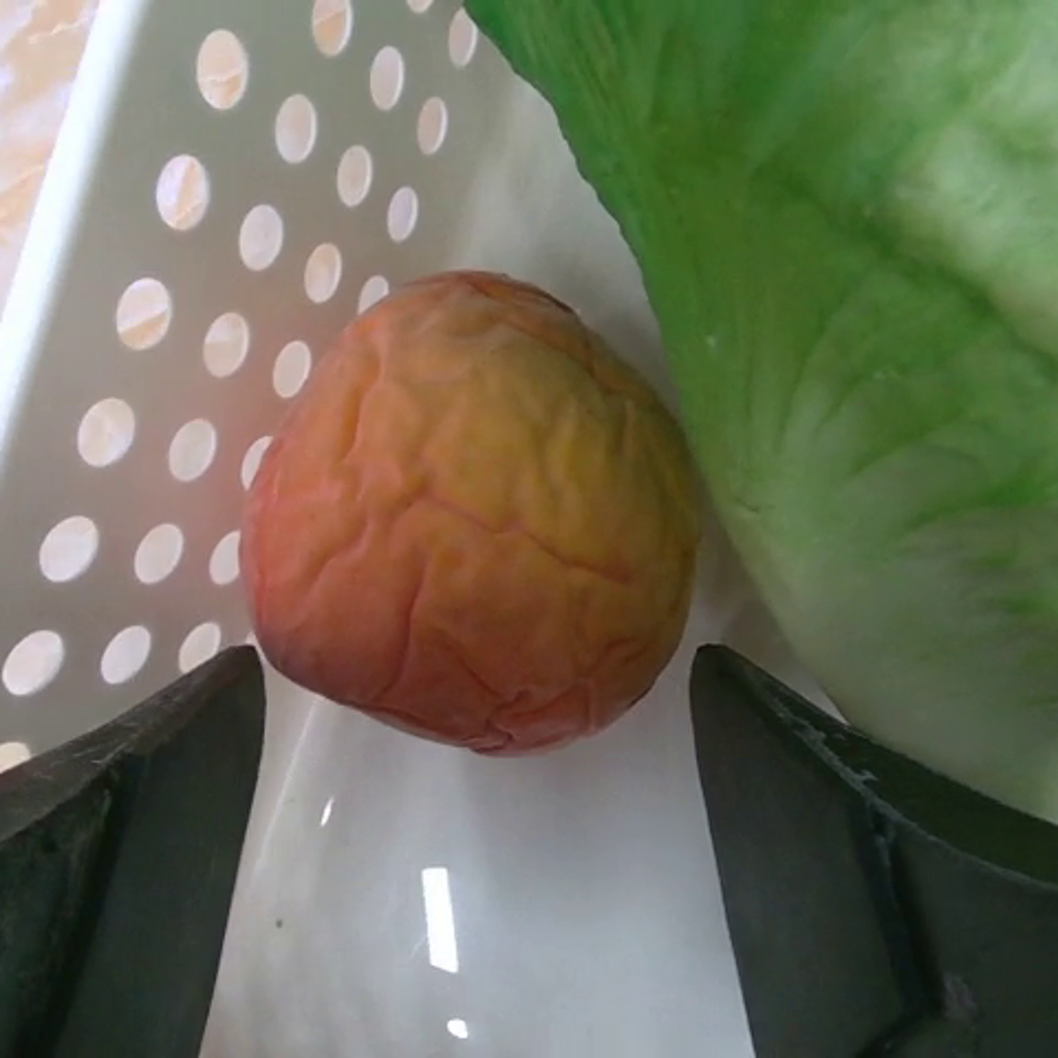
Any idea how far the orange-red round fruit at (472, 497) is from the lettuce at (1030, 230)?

Approx. 6.5 centimeters

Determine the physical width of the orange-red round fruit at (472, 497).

Approx. 5.8 centimeters

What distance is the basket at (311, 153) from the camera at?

Approx. 12.9 centimeters

